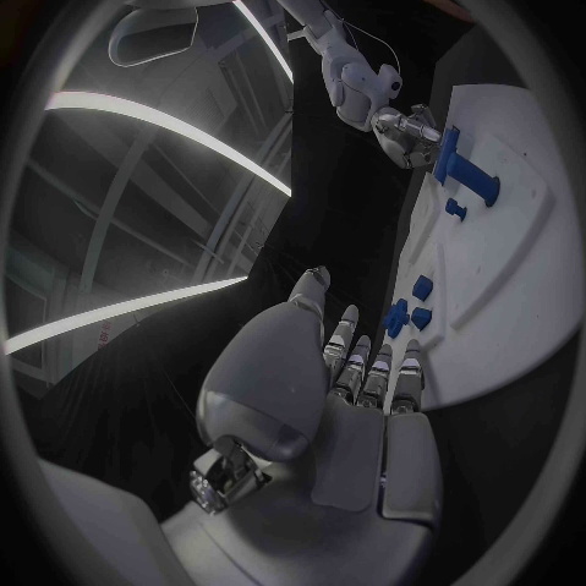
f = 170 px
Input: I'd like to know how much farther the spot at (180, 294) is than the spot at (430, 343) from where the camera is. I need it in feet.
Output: roughly 4.4 feet
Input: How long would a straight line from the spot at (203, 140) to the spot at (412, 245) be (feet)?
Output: roughly 6.1 feet
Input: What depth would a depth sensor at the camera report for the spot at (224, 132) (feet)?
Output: roughly 6.6 feet
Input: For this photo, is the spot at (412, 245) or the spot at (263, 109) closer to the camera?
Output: the spot at (412, 245)
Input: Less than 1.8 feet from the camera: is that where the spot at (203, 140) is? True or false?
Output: false
